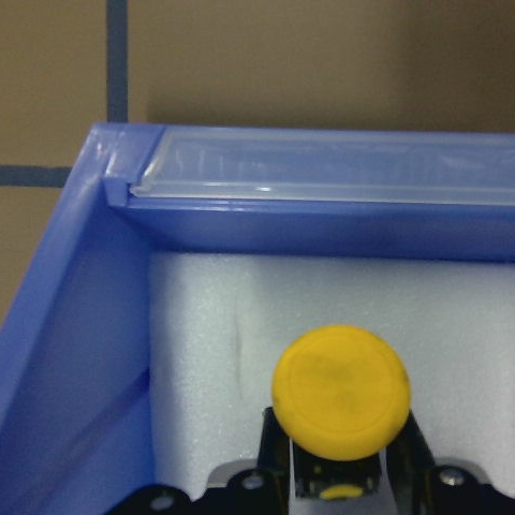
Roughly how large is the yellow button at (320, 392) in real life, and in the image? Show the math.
Actual span ≈ 3.9 cm
Edges: (271, 392), (410, 392)
Span in the image = 410 − 271 = 139 px
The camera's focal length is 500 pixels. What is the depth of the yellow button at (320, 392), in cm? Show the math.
Depth = focal length × actual span ÷ span in the image = 500 × 3.9 ÷ 139 = 14.0 cm
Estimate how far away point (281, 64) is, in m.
0.23
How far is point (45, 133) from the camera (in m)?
0.23
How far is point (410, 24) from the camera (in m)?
0.22
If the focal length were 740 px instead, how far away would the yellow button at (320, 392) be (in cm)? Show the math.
Depth = focal length × actual span ÷ span in the image = 740 × 3.9 ÷ 139 = 20.8 cm
